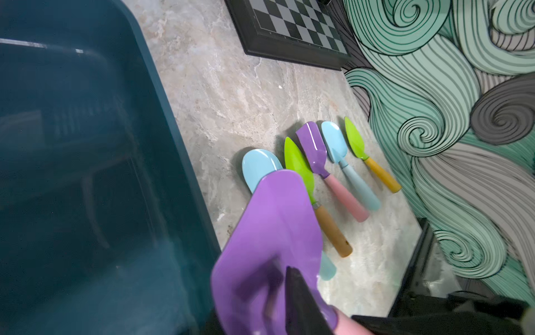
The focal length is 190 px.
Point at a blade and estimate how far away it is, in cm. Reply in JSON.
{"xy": [354, 135], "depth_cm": 46.4}
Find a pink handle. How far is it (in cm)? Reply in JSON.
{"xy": [346, 198], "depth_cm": 34.5}
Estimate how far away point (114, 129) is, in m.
0.188
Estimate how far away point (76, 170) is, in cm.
16.3
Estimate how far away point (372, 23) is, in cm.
54.9
